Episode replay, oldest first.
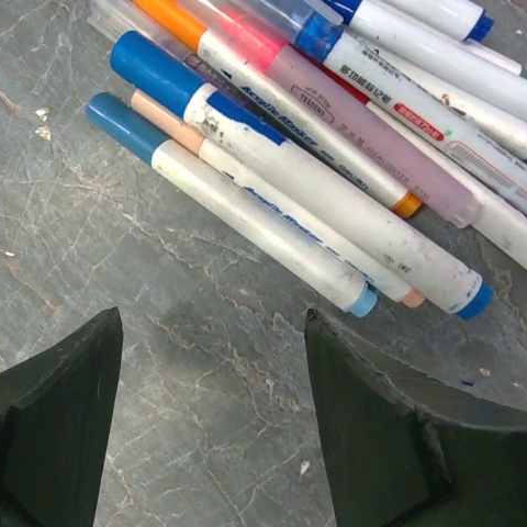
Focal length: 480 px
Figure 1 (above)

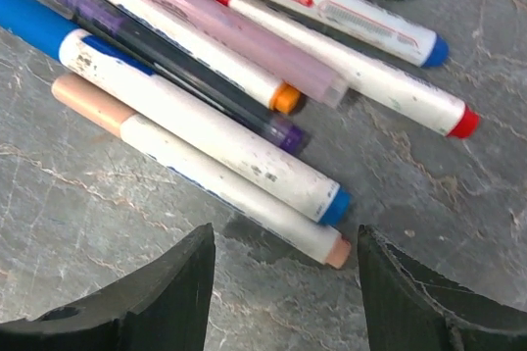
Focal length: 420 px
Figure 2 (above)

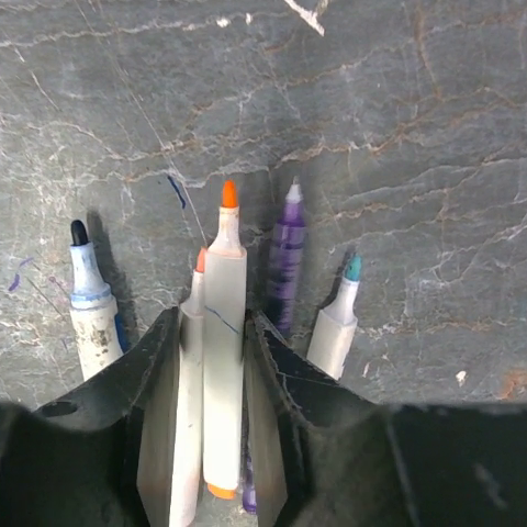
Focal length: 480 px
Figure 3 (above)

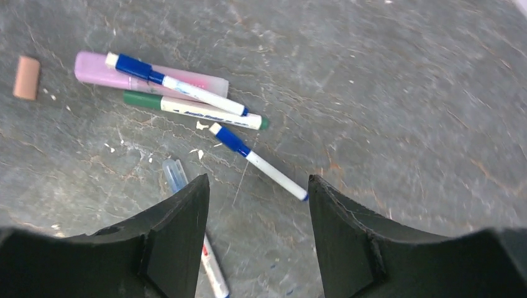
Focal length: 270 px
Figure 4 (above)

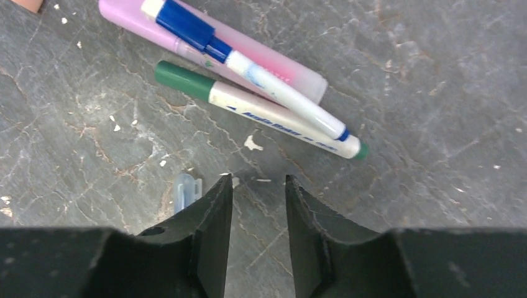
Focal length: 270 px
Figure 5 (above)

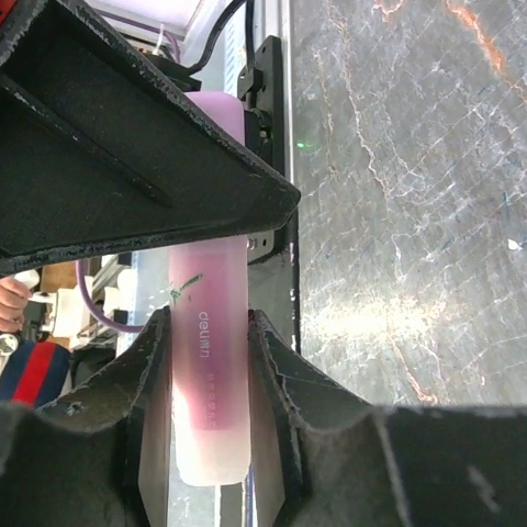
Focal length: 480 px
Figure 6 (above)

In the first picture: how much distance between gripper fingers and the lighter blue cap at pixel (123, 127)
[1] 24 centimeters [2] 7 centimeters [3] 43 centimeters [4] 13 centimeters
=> [2] 7 centimeters
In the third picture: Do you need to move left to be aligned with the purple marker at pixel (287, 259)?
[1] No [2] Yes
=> [1] No
